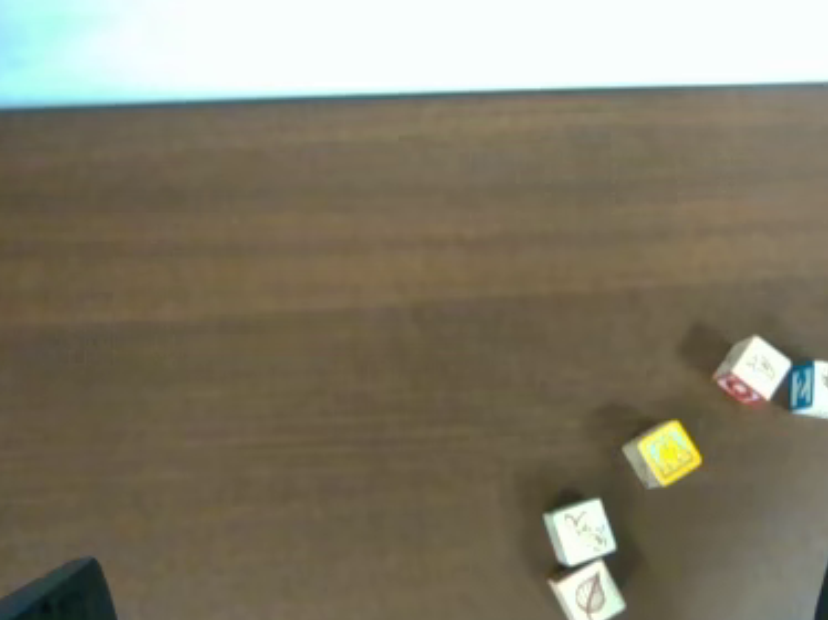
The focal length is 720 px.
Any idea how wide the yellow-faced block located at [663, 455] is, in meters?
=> 0.040m
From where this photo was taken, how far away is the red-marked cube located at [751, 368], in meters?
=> 0.447m
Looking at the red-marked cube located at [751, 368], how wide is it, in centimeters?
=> 3.7cm
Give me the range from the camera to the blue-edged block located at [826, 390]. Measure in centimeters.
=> 44.8cm
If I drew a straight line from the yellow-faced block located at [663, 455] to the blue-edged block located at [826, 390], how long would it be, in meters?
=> 0.116m
